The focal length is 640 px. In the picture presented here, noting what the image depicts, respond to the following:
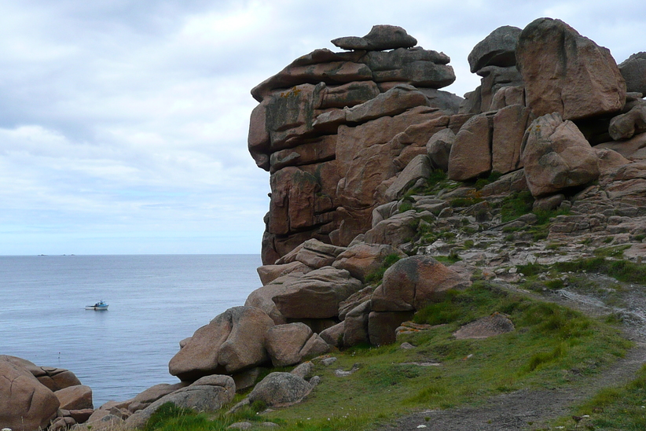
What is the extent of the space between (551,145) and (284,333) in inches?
557

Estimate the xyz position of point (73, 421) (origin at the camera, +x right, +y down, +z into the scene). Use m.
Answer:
(-8.73, 7.22, 22.17)

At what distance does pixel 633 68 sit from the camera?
35.5 meters

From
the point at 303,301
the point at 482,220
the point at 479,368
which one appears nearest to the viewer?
the point at 479,368

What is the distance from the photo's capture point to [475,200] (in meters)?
30.4

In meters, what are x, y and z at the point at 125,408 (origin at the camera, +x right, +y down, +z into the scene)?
(-6.84, 6.67, 21.97)

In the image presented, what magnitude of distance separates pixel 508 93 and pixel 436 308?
17190 millimetres

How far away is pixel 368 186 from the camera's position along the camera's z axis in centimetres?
4228

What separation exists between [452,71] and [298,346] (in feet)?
117

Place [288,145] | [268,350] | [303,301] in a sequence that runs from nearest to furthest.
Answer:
1. [268,350]
2. [303,301]
3. [288,145]

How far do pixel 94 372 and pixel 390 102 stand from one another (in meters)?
27.2

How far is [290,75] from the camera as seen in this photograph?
52190 millimetres

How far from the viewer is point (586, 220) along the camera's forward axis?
970 inches

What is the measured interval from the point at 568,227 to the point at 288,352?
11.9 metres

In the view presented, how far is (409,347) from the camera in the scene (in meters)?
18.5

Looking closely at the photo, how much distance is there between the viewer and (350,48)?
168ft

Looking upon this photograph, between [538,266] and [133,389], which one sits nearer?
[538,266]

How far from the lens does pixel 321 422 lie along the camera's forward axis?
11943 millimetres

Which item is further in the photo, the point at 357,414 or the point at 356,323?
the point at 356,323

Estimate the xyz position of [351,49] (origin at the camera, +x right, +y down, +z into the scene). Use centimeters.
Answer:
(228, -1328, 5135)

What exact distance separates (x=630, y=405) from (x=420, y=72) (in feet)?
139

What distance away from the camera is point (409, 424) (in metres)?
11.3
